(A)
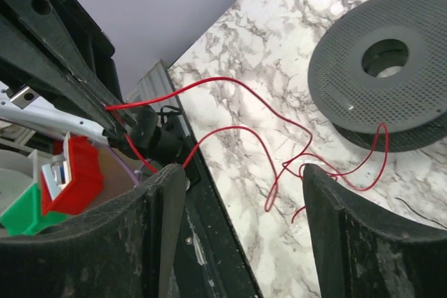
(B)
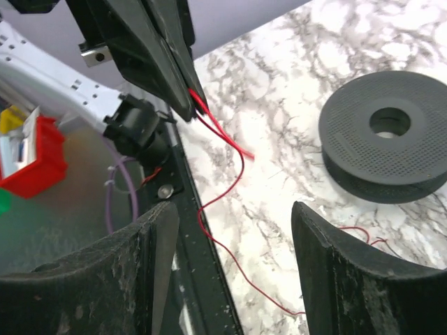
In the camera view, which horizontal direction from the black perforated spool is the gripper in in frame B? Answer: left
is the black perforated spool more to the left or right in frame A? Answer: right
